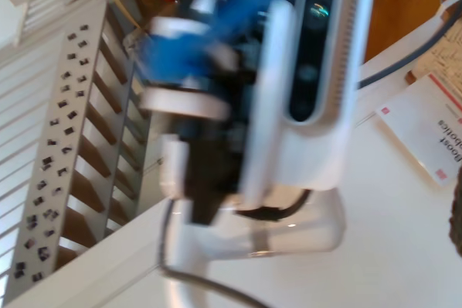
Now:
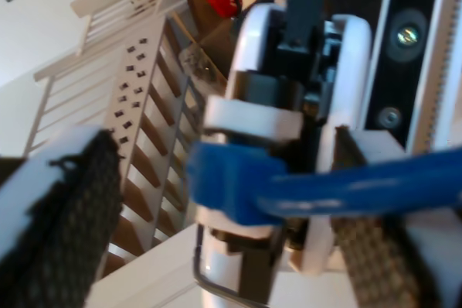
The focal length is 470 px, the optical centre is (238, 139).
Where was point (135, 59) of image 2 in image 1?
[77, 46]
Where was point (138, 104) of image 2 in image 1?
[82, 93]
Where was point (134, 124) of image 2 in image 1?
[80, 114]
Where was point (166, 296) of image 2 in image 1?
[124, 283]
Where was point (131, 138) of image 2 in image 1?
[77, 128]
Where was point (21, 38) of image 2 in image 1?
out of view
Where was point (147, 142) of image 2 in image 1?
[94, 131]
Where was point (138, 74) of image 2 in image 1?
[81, 62]
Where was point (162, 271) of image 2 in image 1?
[119, 258]
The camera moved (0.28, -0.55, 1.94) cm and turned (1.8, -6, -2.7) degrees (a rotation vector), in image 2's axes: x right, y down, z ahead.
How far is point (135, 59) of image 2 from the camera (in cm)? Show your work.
In image 1: (77, 46)
Lens distortion: small
Without the rotation = (77, 46) rotated by (-1.8, 6, 2.7) degrees = (135, 58)
Disparity in y = 58 - 59 = -1 px, too small to triangulate
Depth ≈ 390.1 cm
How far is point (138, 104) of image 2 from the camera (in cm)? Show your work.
In image 1: (82, 93)
Lens distortion: small
Without the rotation = (82, 93) rotated by (-1.8, 6, 2.7) degrees = (137, 103)
Disparity in x = 137 - 138 = -1 px, too small to triangulate
Depth ≈ 369.0 cm
